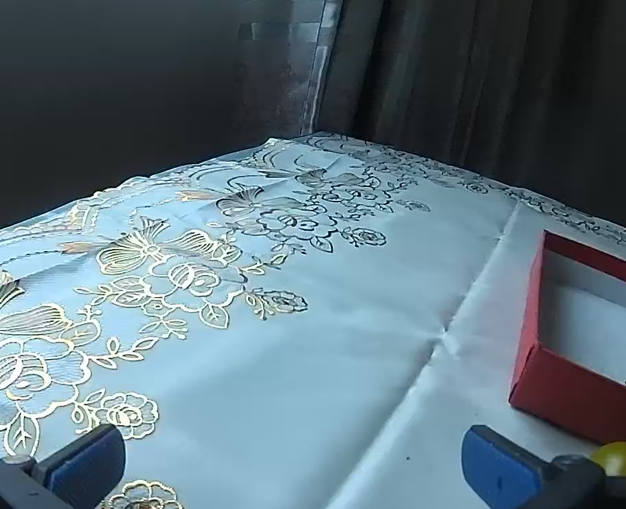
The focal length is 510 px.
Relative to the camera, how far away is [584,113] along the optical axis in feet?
3.840

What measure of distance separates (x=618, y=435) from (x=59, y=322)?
27.0 cm

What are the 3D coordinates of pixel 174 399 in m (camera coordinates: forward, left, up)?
(0.194, 0.055, -0.057)

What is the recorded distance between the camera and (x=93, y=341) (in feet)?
0.711

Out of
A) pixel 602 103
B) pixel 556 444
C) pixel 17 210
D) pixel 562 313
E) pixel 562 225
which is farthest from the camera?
pixel 602 103

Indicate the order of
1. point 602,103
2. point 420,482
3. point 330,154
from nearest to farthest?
1. point 420,482
2. point 330,154
3. point 602,103

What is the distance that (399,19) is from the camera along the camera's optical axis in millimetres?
705

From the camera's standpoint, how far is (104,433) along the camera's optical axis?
119 millimetres

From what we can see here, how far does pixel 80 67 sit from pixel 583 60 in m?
1.153

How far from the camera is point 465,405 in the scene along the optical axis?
221 millimetres

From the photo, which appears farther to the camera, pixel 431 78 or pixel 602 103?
pixel 602 103

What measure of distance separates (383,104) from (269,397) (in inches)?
24.76

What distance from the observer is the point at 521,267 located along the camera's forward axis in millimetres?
380

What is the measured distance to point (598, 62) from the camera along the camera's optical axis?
3.652ft

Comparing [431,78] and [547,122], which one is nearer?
[431,78]

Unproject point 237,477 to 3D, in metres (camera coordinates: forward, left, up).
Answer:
(0.163, 0.026, -0.076)

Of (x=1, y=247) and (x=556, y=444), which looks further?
(x=1, y=247)

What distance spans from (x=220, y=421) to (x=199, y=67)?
0.717 metres

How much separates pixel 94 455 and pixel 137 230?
23.8 cm

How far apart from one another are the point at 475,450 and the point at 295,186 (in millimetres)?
363

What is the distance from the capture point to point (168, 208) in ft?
1.216

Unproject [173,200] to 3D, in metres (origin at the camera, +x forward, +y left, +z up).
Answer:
(0.387, 0.108, 0.043)

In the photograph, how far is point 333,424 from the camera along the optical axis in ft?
0.649
